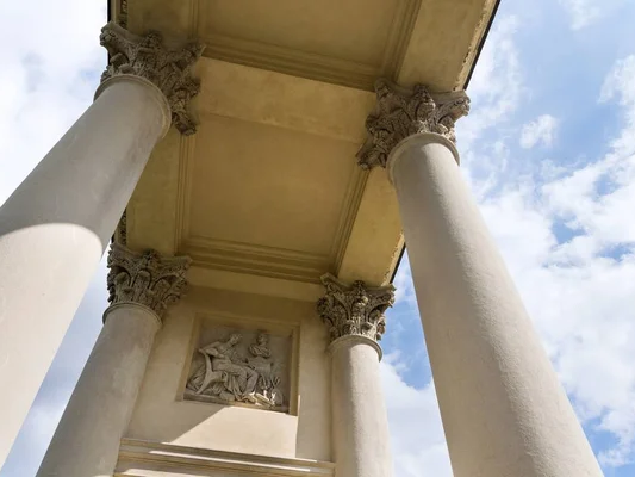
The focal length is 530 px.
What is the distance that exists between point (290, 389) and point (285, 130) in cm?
629

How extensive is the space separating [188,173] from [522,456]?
35.0 ft

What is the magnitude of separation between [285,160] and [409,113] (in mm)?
4080

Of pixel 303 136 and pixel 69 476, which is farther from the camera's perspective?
pixel 303 136

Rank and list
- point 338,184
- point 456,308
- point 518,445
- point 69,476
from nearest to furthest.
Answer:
point 518,445 → point 456,308 → point 69,476 → point 338,184

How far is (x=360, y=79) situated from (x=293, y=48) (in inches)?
61.4

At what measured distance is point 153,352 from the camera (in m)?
13.0

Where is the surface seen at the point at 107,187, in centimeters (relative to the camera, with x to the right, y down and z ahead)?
(-261, -63, 659)

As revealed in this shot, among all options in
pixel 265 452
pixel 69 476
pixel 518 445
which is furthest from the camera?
pixel 265 452

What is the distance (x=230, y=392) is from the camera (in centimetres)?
1249

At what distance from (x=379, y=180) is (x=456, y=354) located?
318 inches

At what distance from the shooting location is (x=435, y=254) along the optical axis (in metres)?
6.86

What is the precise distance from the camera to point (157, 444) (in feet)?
35.8

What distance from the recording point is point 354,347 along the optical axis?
13.4 meters

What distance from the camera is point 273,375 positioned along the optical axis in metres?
13.3

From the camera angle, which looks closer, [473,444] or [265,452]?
[473,444]

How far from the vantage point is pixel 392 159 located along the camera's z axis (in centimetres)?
961

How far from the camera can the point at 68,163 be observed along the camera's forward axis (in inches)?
246

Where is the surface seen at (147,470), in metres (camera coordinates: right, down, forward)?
(-3.40, 4.63, 10.60)

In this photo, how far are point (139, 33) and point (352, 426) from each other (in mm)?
9152

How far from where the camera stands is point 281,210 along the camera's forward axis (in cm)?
1439

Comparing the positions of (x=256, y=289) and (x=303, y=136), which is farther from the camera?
(x=256, y=289)

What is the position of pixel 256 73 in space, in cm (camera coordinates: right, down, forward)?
(-130, -354, 1143)
